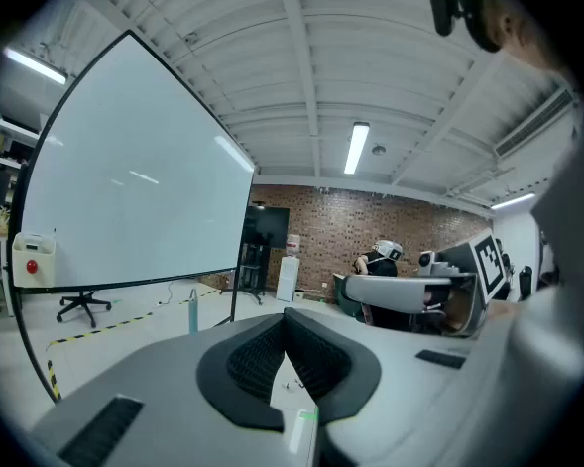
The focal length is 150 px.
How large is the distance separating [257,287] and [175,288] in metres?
1.486

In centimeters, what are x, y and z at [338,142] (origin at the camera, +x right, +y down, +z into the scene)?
(77.3, -149.1, 218.5)

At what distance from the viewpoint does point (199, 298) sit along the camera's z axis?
1.906m

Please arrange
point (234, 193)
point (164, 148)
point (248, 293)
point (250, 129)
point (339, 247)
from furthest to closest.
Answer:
point (339, 247)
point (248, 293)
point (250, 129)
point (234, 193)
point (164, 148)

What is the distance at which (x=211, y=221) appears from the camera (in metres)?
0.747

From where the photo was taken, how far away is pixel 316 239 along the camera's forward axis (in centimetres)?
296.9

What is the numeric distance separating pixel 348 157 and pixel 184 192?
214.2 centimetres

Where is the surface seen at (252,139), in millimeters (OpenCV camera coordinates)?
(-659, -1626, 2262)

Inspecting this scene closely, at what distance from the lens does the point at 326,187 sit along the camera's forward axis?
3.042m

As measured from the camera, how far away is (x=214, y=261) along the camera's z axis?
0.813 m

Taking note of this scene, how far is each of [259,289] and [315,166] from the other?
264.6 centimetres

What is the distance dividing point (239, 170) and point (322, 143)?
76.03 inches

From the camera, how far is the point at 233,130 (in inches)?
82.15

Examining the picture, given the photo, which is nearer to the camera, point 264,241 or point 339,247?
point 264,241

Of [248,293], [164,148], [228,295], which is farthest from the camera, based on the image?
[248,293]

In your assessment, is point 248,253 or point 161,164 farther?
point 248,253

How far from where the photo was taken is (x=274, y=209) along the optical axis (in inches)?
97.12

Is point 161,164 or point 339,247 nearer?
point 161,164

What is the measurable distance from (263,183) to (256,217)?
3.712ft

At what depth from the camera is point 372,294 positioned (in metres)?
0.115

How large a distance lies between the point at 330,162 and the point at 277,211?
4.942 ft

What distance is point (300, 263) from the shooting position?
2.970 meters

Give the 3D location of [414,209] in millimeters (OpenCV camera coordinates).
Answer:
(2650, -525, 2713)
